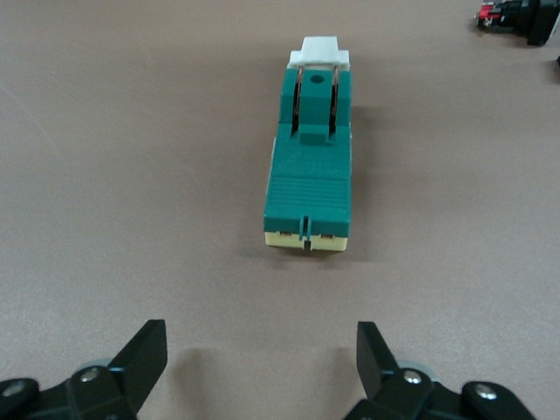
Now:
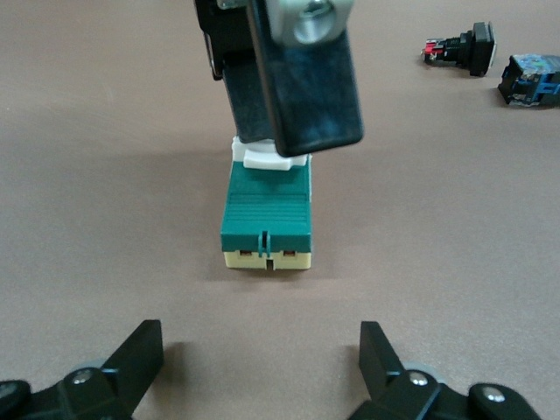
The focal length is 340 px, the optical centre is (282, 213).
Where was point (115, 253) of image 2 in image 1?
[162, 225]
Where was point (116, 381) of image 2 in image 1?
on the gripper
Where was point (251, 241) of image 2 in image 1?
[292, 224]
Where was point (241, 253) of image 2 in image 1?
[282, 233]
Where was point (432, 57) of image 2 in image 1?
[487, 22]
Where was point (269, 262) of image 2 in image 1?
[306, 242]
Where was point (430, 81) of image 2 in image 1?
[481, 51]
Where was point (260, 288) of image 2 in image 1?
[297, 266]
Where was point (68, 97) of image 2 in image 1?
[109, 60]
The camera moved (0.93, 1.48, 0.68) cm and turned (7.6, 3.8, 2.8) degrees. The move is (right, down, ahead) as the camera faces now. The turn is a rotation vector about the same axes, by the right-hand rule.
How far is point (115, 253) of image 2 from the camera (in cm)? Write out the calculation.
Same point in image 1: (162, 225)
Lens distortion: small
Without the rotation = (162, 225) rotated by (-7.6, -3.8, -2.8) degrees = (136, 278)
Parallax in y = 278 − 253 = 25 px
Pixels from centre = 278 − 213 = 65 px
Depth = (focal length × move down − pixels from centre × move ahead) ÷ parallax = (340 × 1.48 − 65 × 0.68) ÷ 25 = (503.2 − 44.2) ÷ 25 = 459 ÷ 25 = 18.4 cm
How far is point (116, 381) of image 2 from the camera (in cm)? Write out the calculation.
Same point in image 1: it moves with the camera, so can't triangulate
Estimated depth ≈ 11.2 cm
